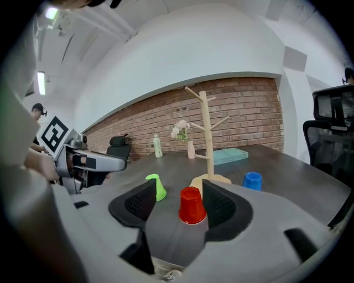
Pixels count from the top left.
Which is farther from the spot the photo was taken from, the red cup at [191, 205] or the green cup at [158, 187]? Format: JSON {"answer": "green cup"}
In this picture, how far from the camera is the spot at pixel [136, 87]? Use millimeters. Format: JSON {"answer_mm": 830}
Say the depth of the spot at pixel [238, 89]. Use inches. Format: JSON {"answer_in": 24.7}
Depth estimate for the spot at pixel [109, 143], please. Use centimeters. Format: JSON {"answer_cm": 136.8}
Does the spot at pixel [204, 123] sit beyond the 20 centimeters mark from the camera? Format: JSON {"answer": true}
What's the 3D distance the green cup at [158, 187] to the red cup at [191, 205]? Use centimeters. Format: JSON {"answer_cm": 14.0}
